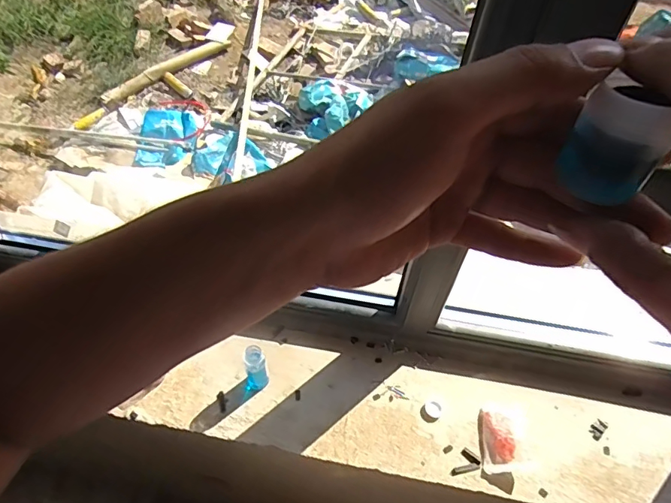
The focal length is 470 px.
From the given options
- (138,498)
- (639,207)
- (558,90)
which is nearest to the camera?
(558,90)

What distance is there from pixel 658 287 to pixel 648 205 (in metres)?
0.04

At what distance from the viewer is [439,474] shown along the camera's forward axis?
76.2 centimetres

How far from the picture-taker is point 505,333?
2.761 ft

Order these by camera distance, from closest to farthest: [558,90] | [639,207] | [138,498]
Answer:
[558,90]
[639,207]
[138,498]

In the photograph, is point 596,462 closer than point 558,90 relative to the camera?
No

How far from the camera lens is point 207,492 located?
1398 millimetres

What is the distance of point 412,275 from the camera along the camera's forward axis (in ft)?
2.41

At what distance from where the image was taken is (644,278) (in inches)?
6.89

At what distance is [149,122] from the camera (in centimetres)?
255.6

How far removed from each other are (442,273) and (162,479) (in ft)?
3.77

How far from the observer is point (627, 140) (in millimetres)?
174

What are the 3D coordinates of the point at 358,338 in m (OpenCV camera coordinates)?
(0.040, 0.161, 0.891)

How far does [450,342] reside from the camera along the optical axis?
2.813 feet

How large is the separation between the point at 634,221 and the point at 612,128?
0.04m

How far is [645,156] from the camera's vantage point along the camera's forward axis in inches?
6.90

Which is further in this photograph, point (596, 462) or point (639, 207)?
point (596, 462)

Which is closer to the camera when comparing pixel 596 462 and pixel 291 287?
pixel 291 287

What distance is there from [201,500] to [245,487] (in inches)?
5.18

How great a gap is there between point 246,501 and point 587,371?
1030 millimetres

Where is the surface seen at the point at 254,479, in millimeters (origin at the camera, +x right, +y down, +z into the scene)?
(-243, 671, 1412)

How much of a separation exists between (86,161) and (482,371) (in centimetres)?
229.3

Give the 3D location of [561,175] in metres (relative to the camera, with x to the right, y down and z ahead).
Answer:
(0.090, -0.031, 0.194)
